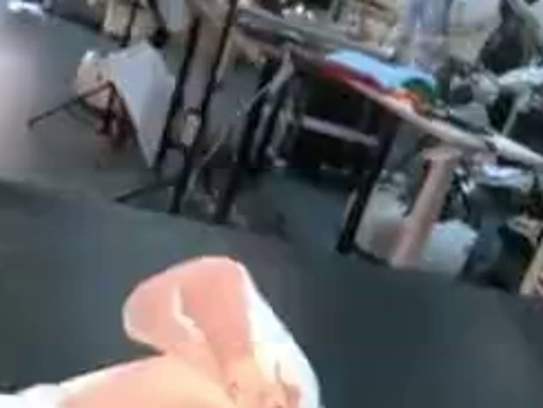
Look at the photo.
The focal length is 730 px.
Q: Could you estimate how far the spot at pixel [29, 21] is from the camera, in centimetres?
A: 557
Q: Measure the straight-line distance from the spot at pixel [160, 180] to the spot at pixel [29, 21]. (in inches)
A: 117
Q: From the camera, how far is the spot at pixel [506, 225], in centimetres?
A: 352
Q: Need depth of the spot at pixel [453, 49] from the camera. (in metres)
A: 3.13
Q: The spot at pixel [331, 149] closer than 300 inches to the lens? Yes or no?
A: yes
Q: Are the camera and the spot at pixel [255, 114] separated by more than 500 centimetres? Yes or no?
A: no
